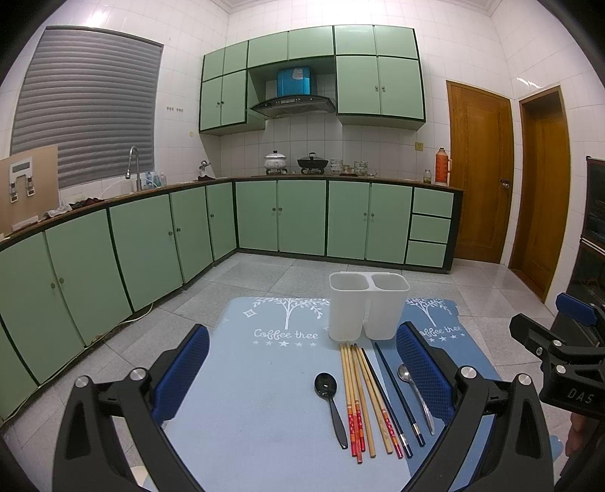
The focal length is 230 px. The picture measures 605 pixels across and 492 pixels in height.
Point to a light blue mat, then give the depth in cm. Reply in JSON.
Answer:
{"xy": [246, 397], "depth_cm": 30.8}

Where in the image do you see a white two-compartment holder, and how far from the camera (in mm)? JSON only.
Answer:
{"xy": [369, 305], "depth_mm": 413}

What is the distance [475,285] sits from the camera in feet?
5.414

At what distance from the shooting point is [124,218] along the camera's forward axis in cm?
107.5

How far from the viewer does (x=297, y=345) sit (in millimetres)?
431

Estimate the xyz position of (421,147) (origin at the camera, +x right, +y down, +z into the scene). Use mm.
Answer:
(1239, -1152, 2002)

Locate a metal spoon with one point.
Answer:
(403, 372)

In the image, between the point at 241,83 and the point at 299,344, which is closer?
the point at 299,344

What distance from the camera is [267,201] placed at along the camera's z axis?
7.020ft

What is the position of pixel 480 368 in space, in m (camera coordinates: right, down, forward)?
(0.351, 0.219, 0.320)

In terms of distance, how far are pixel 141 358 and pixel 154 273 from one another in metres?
0.617

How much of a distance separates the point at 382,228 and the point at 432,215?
46.2 cm

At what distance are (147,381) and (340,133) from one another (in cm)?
258.4

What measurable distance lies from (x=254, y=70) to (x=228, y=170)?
1.315 meters

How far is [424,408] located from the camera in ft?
0.884

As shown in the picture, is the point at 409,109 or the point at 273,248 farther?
the point at 273,248

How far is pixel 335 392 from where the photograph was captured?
31.8 cm

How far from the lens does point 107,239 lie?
0.976m

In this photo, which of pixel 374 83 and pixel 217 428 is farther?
pixel 374 83

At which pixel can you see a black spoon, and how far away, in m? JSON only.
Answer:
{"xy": [331, 401], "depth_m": 0.302}

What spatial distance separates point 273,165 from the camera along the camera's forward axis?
219.8 cm
